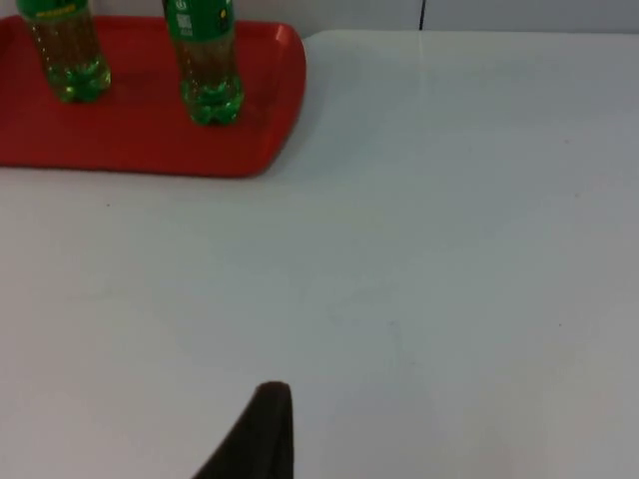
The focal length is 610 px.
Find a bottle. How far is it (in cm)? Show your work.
Position in the image: (61, 24)
Edge pixels: (40, 55), (96, 37)
Size in pixels = sqrt((96 - 40)^2 + (55 - 37)^2) = 59 px
Actual size: about 5.7 cm
Distance = focal length * actual size / size in pixels = 610 * 5.7 / 59 = 58.9 cm
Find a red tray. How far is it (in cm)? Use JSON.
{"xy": [138, 129], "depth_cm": 61.2}
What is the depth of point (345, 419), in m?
0.41
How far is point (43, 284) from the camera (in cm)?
49.3
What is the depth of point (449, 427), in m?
0.41
